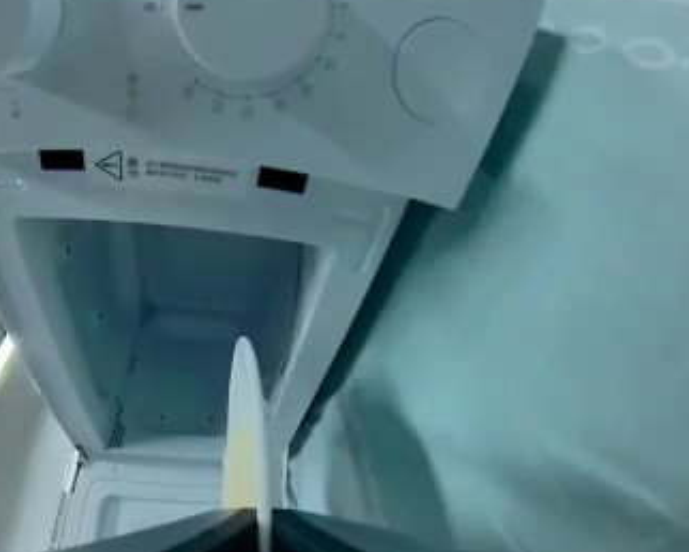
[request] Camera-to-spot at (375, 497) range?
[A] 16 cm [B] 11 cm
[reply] A
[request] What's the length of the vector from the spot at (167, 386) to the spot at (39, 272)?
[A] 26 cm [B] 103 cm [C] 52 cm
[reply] A
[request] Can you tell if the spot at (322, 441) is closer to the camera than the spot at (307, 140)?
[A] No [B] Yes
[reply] A
